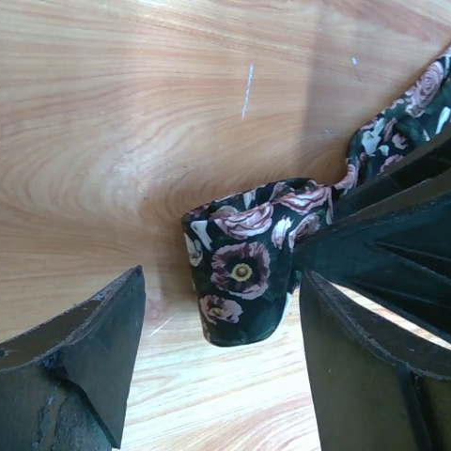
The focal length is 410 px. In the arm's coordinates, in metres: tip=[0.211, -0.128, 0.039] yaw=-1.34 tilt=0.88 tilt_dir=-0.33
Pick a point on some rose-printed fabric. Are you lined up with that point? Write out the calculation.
Rose-printed fabric: at (244, 229)
Spot straight below the gripper: (222, 276)
Error right in the image ≈ 0.004 m
Error up in the image ≈ 0.018 m
Image right, in the arm's axes = (cos(yaw), sin(yaw)) = (cos(-1.34), sin(-1.34)) = (0.229, -0.973)
Image up, in the arm's axes = (-sin(yaw), cos(yaw)) = (0.973, 0.229)
Move = error right · image right + error up · image up = 0.004 · (0.229, -0.973) + 0.018 · (0.973, 0.229) = (0.018, 0.000) m
Target = tip + move = (0.211, -0.128) + (0.018, 0.000) = (0.229, -0.128) m
Length of the move = √(0.018² + 0.000²) = 0.018 m
Lined up (within 0.02 m)? 0.018 < 0.02, so yes
